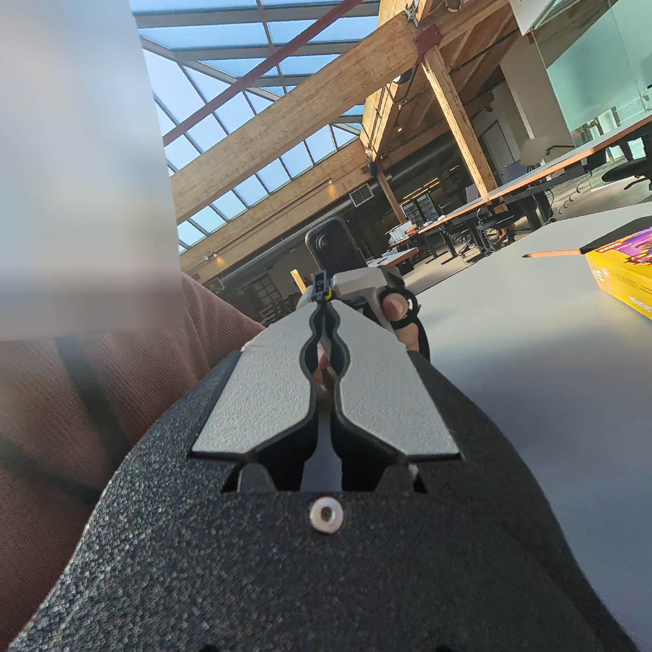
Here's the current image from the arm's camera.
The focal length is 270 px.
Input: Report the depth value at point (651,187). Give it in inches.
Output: It's about 73.6 inches away.
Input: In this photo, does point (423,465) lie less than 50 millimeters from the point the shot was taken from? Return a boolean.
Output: False
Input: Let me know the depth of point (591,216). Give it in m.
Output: 0.562 meters.
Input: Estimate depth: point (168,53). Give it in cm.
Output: It's about 451.9 centimeters away.
